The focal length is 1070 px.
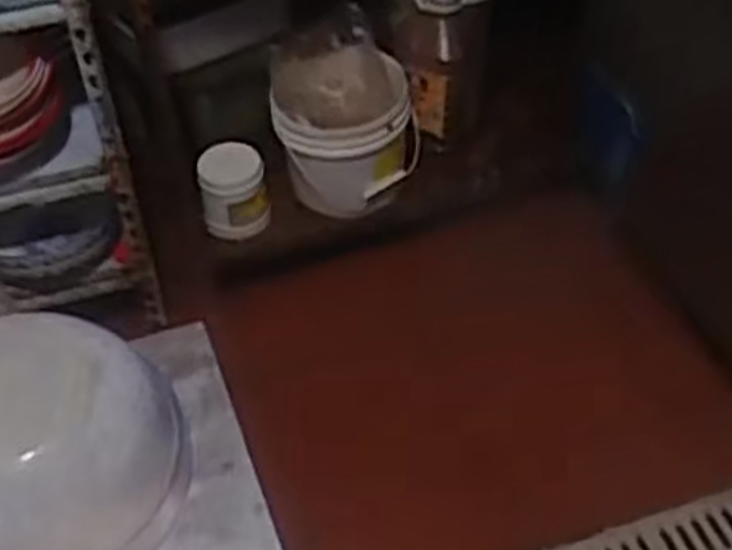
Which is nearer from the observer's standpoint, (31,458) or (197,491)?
(31,458)

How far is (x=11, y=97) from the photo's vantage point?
5.170 ft

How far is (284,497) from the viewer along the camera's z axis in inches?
83.09

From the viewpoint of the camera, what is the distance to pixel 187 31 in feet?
5.936

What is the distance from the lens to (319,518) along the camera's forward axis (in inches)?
84.42

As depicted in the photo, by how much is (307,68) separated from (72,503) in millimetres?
1314

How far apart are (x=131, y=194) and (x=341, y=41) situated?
0.491 m

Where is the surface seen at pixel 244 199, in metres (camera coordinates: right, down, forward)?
(-0.224, -0.140, 1.960)

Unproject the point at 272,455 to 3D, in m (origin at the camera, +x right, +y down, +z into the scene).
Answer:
(-0.183, 0.353, 2.082)

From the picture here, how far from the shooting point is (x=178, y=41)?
183.2 cm

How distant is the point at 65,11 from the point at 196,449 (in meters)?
0.885

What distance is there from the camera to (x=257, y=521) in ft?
2.441

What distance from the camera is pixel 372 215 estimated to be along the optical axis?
1968mm

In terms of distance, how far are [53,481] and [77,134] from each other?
1.053 m

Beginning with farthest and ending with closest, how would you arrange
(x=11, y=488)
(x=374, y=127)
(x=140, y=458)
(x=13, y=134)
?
(x=374, y=127), (x=13, y=134), (x=140, y=458), (x=11, y=488)

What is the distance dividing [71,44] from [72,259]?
1.418 feet

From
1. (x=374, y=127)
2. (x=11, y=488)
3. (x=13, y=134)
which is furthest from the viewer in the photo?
(x=374, y=127)

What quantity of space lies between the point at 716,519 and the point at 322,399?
0.732 meters

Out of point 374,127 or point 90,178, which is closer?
point 90,178

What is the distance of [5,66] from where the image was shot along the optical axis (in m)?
1.540

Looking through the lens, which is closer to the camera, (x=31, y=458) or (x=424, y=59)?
(x=31, y=458)

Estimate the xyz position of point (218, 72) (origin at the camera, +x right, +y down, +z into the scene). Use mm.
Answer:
(-269, -368, 1924)

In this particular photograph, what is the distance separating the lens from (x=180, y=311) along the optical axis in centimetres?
188.7
